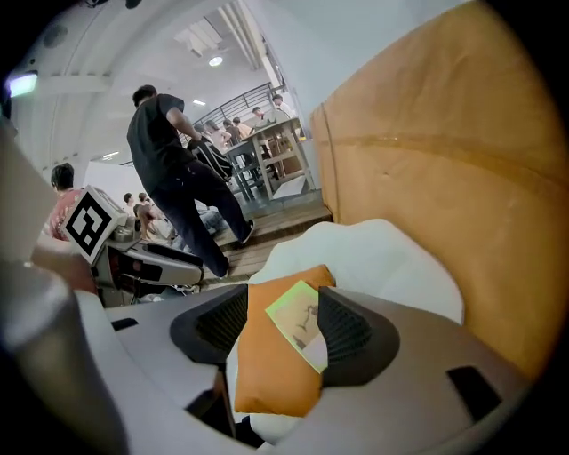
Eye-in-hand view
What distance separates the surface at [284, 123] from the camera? around 108.5 cm
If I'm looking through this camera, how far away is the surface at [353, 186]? around 64.1 cm
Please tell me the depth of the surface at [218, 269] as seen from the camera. around 105.9 cm
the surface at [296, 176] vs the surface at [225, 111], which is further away the surface at [225, 111]
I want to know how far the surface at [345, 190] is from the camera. around 76.5 cm
